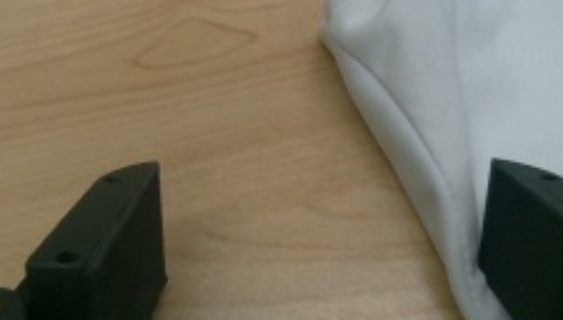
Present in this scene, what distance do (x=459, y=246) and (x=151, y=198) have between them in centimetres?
5.2

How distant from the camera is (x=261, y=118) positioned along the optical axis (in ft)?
0.415

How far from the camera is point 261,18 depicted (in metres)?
0.143

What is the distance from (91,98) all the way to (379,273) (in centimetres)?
7.8

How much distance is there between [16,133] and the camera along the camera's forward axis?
125 millimetres

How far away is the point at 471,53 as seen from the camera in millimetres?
116

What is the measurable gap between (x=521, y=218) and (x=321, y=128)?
5.3 cm

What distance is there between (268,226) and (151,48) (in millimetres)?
58

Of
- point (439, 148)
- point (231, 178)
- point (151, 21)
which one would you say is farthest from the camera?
point (151, 21)

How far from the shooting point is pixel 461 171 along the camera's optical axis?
96 mm

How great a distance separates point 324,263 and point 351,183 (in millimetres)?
19

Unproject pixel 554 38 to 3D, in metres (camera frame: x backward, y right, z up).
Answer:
(-0.121, 0.060, 0.027)

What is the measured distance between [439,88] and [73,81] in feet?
0.283

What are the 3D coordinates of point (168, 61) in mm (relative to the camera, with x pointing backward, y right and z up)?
(-136, -28, 25)

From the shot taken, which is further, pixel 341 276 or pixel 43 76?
pixel 43 76

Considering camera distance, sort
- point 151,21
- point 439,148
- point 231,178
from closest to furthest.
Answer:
1. point 439,148
2. point 231,178
3. point 151,21

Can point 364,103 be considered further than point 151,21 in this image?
No

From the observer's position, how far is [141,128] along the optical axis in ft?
0.411

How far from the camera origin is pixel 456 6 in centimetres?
11.9

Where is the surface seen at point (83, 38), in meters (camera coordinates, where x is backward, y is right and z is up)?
(-0.140, -0.051, 0.031)

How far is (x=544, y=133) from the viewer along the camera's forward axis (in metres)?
0.105

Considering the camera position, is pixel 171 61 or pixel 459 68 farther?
pixel 171 61

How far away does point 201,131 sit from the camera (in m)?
0.125
